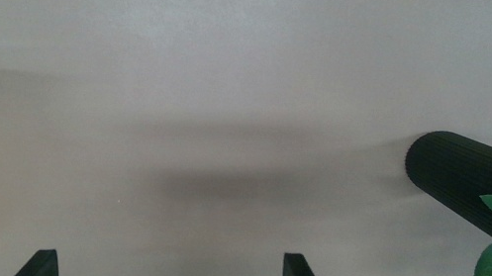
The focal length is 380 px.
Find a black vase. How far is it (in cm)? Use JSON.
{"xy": [455, 168], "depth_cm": 46.4}
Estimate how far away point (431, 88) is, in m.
0.55
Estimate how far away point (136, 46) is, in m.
0.55
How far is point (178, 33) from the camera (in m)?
0.54
